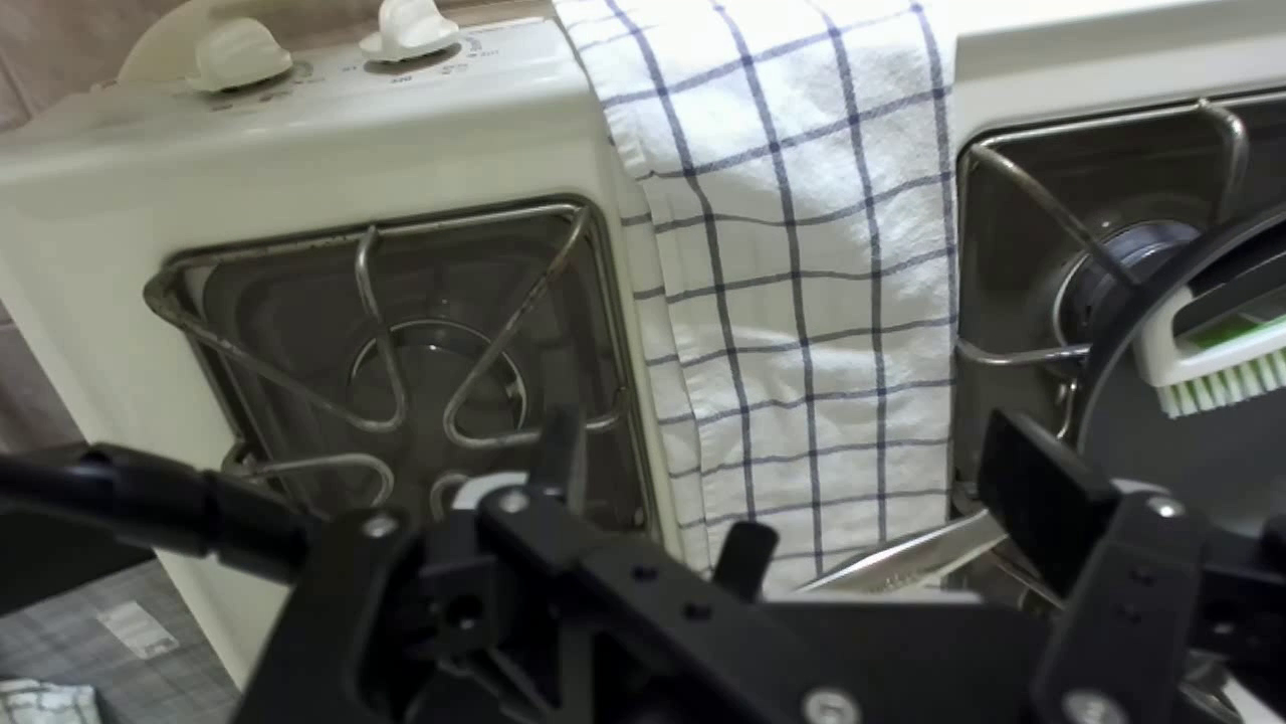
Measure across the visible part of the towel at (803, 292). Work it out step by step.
True span: about 16.1 cm
Edge pixels: (634, 295), (955, 291)
Apparent span = sqrt((955 - 634)^2 + (295 - 291)^2) = 321 px
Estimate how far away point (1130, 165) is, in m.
0.362
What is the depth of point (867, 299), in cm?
36.9
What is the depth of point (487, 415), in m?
0.403
